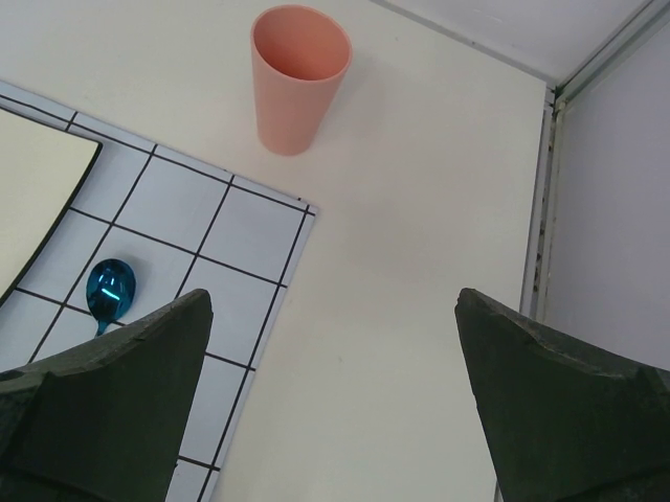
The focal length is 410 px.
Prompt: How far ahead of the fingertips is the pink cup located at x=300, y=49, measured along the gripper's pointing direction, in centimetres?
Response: That'd be 31.7 centimetres.

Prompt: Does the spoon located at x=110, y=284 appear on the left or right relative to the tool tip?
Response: For the spoon located at x=110, y=284, it's left.

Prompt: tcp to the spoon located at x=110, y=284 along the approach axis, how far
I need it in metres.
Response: 0.109 metres ahead.

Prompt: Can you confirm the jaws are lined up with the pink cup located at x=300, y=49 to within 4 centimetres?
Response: No.

